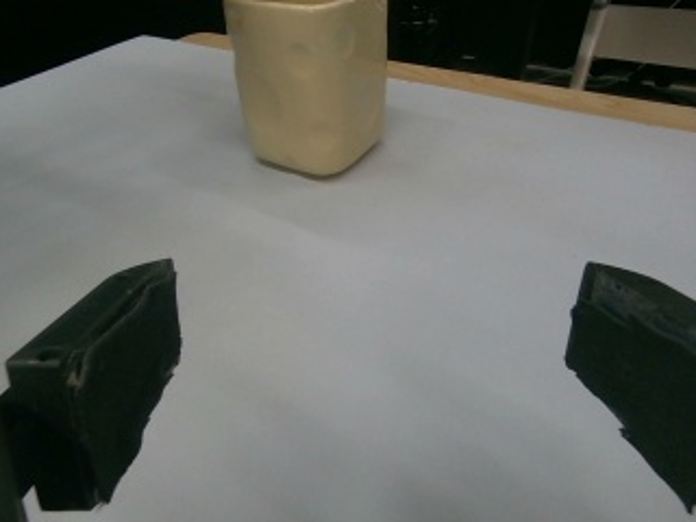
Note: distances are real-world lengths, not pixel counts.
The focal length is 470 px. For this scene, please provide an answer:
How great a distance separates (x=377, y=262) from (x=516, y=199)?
0.104 metres

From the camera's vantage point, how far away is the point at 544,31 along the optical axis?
1.595 meters

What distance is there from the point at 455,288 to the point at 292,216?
0.363ft

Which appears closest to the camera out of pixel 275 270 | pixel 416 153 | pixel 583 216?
pixel 275 270

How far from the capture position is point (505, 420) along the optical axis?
0.186 meters

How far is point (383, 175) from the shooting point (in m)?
0.326

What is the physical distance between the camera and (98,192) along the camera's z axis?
325 millimetres

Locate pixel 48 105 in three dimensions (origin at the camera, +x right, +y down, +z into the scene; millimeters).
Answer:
(-295, -154, 451)

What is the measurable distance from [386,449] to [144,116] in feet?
1.216

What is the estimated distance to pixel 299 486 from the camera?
0.556 ft

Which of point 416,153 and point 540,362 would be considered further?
point 416,153

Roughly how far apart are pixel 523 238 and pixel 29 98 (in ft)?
1.616

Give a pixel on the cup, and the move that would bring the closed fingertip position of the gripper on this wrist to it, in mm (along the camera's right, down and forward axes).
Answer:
(307, 83), offset (-27, -110, 161)

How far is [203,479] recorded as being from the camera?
0.172 metres

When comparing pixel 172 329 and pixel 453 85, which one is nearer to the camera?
pixel 172 329

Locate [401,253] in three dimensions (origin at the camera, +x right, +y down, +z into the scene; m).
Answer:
(0.029, -0.004, 0.264)

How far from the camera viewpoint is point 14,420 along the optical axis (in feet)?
0.197

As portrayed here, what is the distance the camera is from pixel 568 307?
0.229 metres
